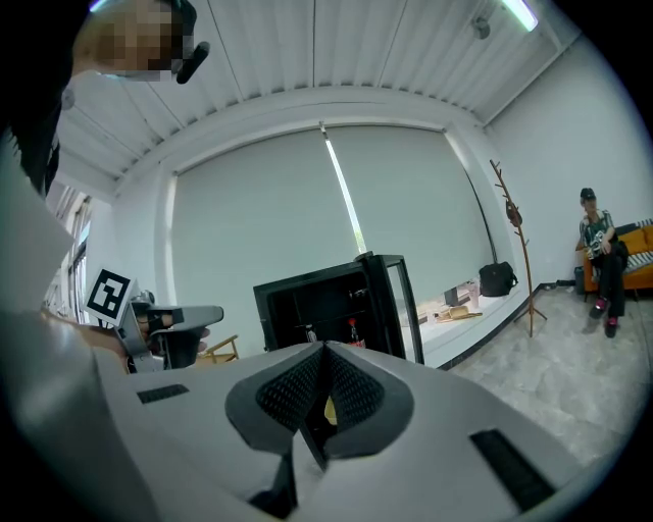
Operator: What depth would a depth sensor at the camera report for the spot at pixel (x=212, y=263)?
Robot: 1.15 m
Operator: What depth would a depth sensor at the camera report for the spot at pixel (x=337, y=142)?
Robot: 1.29 m
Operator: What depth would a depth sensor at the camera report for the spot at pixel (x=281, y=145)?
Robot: 1.27 m
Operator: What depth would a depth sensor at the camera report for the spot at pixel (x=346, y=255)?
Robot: 1.21 m
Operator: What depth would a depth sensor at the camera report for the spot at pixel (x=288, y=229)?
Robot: 1.20 m
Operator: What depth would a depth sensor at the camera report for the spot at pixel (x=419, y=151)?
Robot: 1.36 m
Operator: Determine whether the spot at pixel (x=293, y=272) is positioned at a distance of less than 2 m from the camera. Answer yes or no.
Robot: yes
